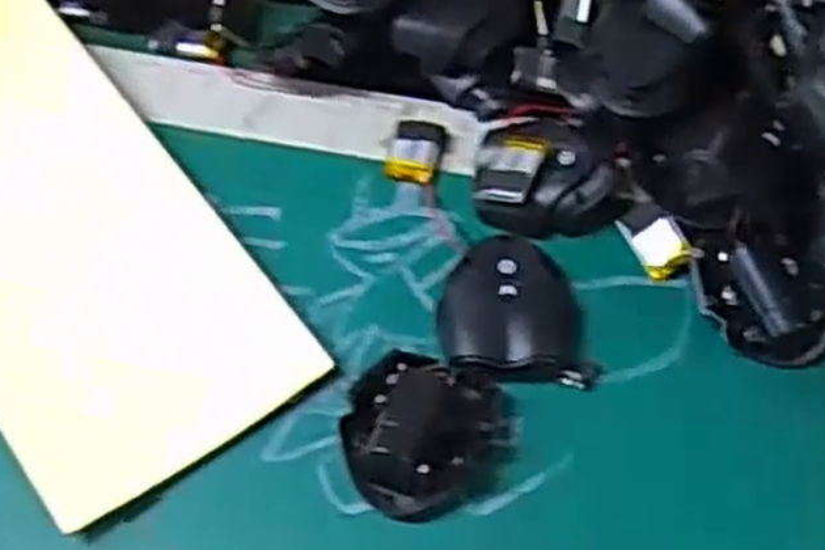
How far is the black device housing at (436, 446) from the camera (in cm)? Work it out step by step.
Endpoints: (338, 436), (511, 436)
Real size ≈ 6.3 cm
Size in the image = 511 - 338 = 173 px
Focal length ≈ 1010 px
Depth = focal length * real size / size in the image = 1010 * 6.3 / 173 = 36.8 cm
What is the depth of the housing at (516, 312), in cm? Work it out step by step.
Endpoints: (435, 314), (583, 314)
Real size ≈ 5.8 cm
Size in the image = 583 - 435 = 148 px
Depth = focal length * real size / size in the image = 1010 * 5.8 / 148 = 39.6 cm
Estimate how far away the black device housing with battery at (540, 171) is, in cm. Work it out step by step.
Endpoints: (471, 183), (628, 184)
Real size ≈ 6.5 cm
Size in the image = sqrt((628 - 471)^2 + (184 - 183)^2) = 157 px
Depth = focal length * real size / size in the image = 1010 * 6.5 / 157 = 41.8 cm
